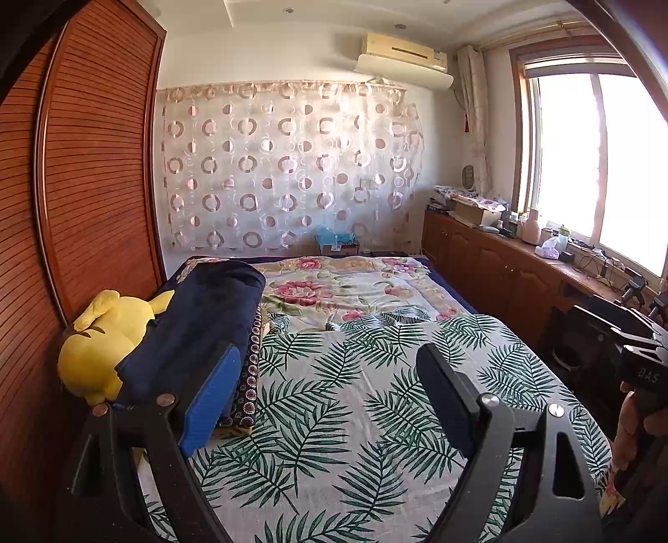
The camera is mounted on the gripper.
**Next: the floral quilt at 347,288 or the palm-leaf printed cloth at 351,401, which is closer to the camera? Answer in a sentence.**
Comparing the floral quilt at 347,288 with the palm-leaf printed cloth at 351,401, the nearer to the camera is the palm-leaf printed cloth.

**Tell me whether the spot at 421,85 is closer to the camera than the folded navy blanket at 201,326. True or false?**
false

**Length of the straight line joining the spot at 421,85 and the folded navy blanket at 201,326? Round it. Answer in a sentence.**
The spot at 421,85 and the folded navy blanket at 201,326 sit about 244 cm from each other.

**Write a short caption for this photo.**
Gripper facing a bed in a sunny bedroom

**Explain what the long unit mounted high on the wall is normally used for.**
It is an air conditioner, used to cool the air in a room.

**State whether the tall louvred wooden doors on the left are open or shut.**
Shut

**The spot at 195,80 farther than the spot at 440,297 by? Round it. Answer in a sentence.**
Depth-wise, the spot at 195,80 exceeds the spot at 440,297 by 22 cm.

